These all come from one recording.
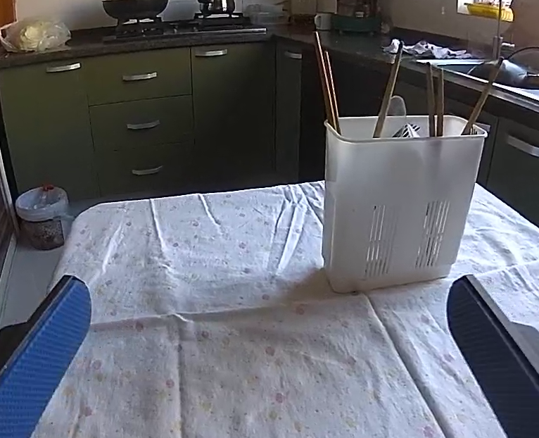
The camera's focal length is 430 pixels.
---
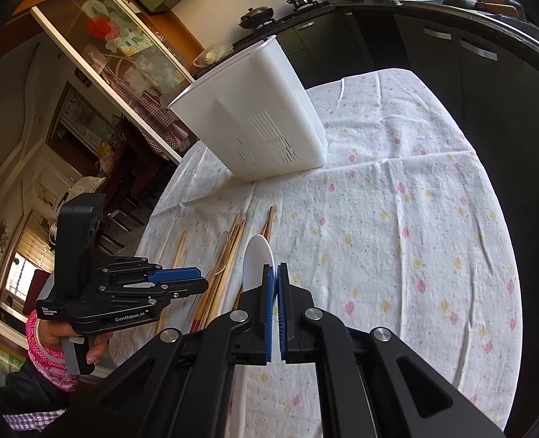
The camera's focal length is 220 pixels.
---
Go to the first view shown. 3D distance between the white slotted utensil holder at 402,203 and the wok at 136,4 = 180cm
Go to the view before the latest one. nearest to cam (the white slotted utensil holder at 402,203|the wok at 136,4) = the white slotted utensil holder
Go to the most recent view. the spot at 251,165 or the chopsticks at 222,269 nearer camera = the chopsticks at 222,269
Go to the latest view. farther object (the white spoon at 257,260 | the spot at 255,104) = the spot at 255,104
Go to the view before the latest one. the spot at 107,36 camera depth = 179cm
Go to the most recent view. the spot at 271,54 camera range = 16cm
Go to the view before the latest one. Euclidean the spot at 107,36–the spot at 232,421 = 193cm
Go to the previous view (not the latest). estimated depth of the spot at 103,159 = 186cm
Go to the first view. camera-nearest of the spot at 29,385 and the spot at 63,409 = the spot at 29,385
